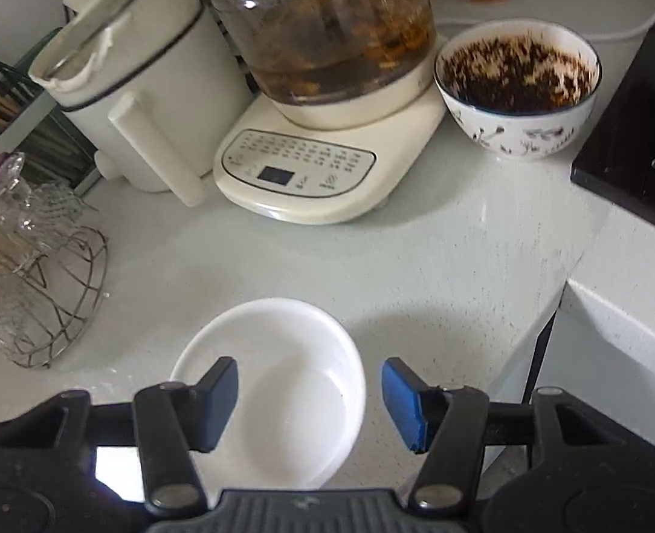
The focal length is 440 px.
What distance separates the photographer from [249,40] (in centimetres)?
29.2

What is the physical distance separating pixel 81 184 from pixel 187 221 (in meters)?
0.20

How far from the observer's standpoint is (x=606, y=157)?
10.41 inches

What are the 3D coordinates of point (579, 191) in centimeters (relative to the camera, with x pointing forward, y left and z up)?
(27.4, -17.6, 5.1)

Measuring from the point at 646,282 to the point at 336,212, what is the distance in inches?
8.18

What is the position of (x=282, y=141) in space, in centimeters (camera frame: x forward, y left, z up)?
(34.5, 3.5, 9.9)

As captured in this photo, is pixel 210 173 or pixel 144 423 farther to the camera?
pixel 210 173

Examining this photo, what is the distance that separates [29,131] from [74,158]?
7.1 cm

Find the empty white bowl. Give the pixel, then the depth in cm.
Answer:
(296, 370), 27.8 cm

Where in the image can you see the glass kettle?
(320, 7)

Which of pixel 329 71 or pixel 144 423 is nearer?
pixel 144 423

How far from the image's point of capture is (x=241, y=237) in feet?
1.17

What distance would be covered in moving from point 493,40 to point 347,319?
9.59 inches

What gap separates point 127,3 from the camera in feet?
0.89

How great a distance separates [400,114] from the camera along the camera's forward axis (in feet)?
1.04

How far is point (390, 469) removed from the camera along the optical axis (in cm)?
22.6

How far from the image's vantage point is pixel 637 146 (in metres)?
0.26

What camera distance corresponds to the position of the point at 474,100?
1.054 ft

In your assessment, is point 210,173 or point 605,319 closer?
point 605,319
